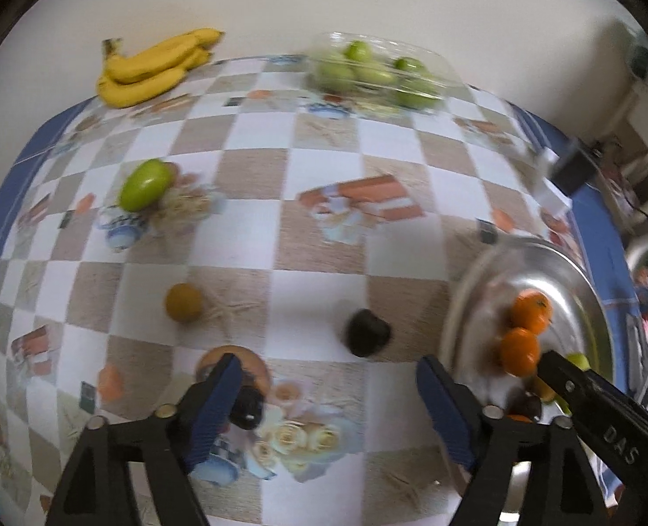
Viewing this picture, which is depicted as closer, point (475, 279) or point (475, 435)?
point (475, 435)

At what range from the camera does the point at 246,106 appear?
0.269 metres

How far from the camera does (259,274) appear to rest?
0.188 metres

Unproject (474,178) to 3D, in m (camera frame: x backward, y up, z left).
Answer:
(-0.246, 0.092, -0.159)

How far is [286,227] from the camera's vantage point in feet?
0.671

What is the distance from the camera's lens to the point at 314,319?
0.177 meters

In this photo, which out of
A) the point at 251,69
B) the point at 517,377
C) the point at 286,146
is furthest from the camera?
the point at 251,69

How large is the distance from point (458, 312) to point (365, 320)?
5.9 centimetres

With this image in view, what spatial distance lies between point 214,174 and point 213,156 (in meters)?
0.024

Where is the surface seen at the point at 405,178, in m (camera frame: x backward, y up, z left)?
(-0.234, 0.079, -0.074)

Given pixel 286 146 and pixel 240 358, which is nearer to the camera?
pixel 240 358

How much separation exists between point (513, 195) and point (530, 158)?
0.122m

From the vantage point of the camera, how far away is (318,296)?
0.602 feet

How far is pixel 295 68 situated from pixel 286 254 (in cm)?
31.1

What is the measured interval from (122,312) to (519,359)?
0.982ft

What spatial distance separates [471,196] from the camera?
23.4cm

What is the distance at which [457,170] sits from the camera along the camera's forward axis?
0.248m

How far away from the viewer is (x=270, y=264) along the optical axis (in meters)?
0.191

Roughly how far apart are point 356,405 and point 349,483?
0.182ft

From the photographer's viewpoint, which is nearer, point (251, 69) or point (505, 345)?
point (505, 345)

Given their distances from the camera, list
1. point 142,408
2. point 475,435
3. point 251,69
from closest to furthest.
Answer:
point 475,435 < point 142,408 < point 251,69

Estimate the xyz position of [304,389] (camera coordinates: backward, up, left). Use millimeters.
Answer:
(-157, -80, 12)

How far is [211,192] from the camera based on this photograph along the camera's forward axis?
0.216 metres
